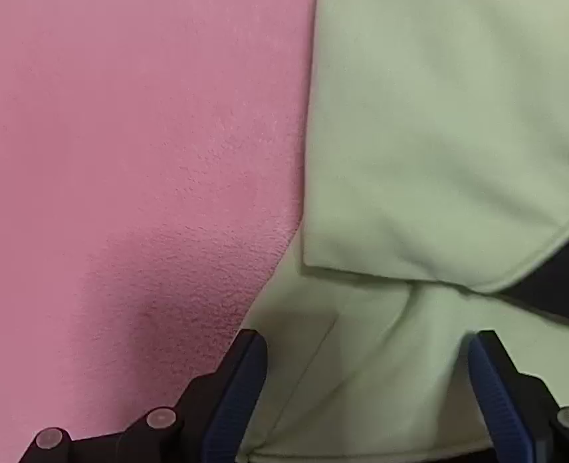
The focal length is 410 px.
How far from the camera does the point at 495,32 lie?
0.376ft

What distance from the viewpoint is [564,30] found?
0.361 feet

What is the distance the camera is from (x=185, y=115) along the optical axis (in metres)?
0.15

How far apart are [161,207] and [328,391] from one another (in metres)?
0.08

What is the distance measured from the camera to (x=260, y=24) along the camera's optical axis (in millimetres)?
144

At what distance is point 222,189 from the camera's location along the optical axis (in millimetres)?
139

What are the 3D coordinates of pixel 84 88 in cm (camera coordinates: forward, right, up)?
(15.6, -9.0, 6.1)

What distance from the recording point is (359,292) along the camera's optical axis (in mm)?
123

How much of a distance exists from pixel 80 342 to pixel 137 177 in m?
0.07

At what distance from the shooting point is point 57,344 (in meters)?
0.15

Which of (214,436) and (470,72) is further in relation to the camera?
(470,72)

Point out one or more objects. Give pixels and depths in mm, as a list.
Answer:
- pink bed [84, 113]: 154 mm

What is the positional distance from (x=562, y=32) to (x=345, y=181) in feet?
0.32

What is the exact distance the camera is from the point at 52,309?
15.0 cm

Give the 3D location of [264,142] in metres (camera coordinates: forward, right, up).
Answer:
(0.137, -0.007, 0.030)

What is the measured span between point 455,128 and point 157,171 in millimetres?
103
